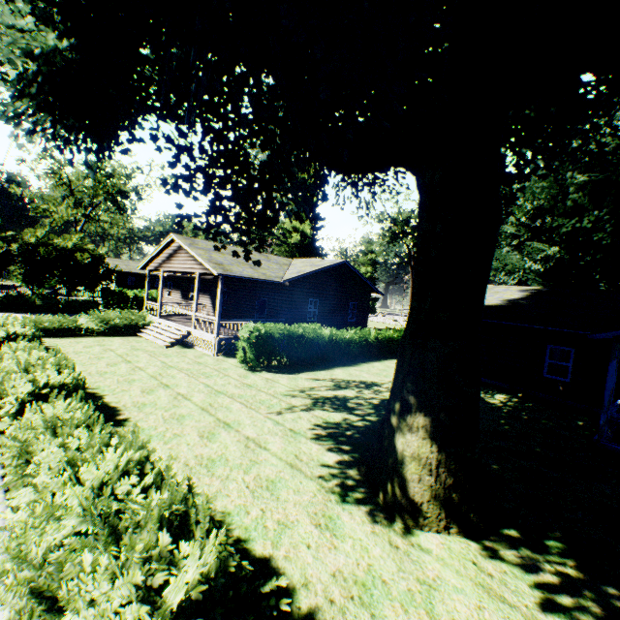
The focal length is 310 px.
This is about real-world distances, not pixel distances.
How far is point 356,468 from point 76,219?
2012 inches

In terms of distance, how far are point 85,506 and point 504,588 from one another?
18.7 feet

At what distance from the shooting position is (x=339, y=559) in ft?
15.5

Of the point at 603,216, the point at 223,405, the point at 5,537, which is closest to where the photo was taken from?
the point at 5,537

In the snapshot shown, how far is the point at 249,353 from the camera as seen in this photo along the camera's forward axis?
1456cm

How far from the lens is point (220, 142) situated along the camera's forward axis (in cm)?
831

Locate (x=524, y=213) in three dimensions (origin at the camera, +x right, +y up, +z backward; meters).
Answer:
(17.54, 7.88, -25.34)

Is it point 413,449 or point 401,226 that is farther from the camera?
point 401,226

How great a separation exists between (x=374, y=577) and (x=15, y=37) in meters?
9.57

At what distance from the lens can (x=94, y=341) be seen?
17516 millimetres

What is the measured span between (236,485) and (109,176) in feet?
143

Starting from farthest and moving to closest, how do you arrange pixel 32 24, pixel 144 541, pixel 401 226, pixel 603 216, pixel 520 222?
pixel 401 226
pixel 520 222
pixel 603 216
pixel 32 24
pixel 144 541

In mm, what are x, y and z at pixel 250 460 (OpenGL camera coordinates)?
(-1375, -3476, -7152)

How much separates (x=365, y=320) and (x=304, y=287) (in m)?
8.62

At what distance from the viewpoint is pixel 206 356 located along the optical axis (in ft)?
55.3

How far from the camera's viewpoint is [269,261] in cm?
2292

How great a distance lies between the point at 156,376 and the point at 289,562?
9.93 metres

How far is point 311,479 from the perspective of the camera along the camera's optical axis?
263 inches

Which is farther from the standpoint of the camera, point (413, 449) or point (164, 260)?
point (164, 260)

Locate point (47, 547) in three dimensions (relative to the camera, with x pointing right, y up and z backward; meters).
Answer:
(-2.93, -2.66, -3.46)

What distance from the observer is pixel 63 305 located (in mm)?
28453

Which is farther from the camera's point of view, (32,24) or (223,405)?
(223,405)

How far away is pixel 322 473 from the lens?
695 centimetres
